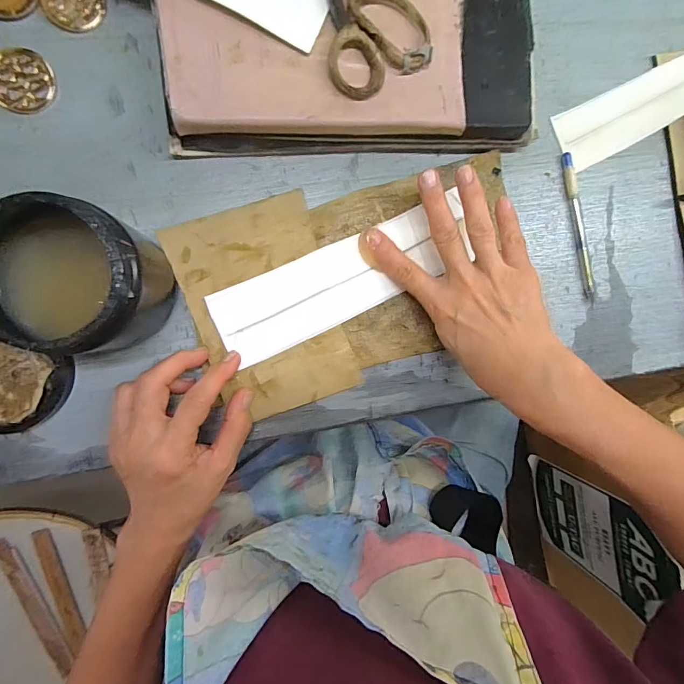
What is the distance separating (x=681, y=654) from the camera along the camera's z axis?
23.9 cm

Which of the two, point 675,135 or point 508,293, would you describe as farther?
point 675,135

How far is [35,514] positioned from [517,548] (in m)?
0.686

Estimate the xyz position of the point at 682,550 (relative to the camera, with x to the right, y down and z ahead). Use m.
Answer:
(0.221, 0.136, 0.256)

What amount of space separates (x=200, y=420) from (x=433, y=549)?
18.3 centimetres

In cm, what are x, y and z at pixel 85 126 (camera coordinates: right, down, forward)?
(-20.3, -17.0, 31.2)

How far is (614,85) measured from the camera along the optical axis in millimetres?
375

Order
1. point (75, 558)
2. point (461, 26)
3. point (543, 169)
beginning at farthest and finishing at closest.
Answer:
point (75, 558)
point (543, 169)
point (461, 26)

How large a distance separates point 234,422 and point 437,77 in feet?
1.023

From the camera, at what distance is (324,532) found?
29.3 centimetres

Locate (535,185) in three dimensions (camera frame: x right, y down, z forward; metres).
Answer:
(0.180, -0.147, 0.368)

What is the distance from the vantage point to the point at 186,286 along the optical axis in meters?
0.315

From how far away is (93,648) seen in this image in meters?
0.286

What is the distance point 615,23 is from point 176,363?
50.6 centimetres

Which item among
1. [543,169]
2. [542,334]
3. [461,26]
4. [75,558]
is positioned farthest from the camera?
[75,558]

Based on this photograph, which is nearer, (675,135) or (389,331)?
(389,331)

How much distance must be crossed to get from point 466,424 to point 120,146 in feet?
1.526

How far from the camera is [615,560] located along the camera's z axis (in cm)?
46.4

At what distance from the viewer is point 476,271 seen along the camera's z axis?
29.9 centimetres

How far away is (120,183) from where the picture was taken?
314 mm

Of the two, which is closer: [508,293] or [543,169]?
[508,293]

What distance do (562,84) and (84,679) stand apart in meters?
0.626

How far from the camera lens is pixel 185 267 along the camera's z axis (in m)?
0.314
